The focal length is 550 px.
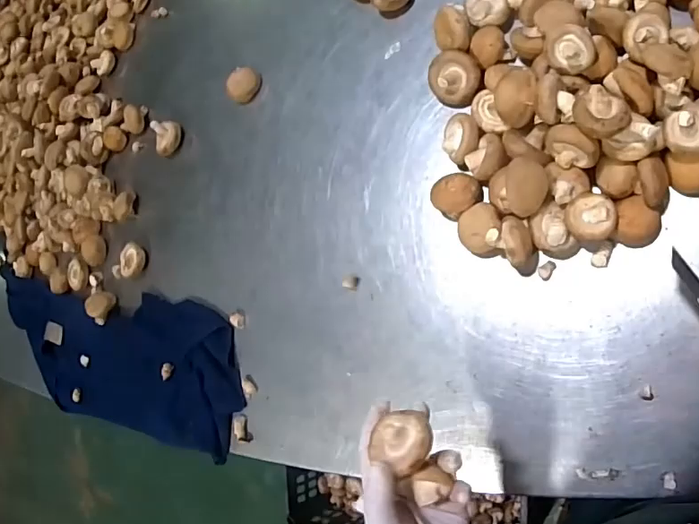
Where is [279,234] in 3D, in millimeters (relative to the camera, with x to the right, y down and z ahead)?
(-77, -29, 599)

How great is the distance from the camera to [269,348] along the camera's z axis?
0.595 meters

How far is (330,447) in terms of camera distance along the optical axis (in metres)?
0.553

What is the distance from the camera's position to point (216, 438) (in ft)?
2.044

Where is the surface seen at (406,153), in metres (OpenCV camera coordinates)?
(0.055, -0.107, 0.537)

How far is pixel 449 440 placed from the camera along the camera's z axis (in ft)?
1.602

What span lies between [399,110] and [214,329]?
0.314 m

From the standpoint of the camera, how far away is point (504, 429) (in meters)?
0.468

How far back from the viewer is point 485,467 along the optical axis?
18.52 inches

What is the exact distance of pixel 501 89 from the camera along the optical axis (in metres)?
0.439

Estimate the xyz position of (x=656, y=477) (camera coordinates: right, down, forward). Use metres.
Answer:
(0.252, 0.193, 0.396)

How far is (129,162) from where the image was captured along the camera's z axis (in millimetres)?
744

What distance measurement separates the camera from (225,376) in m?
0.609
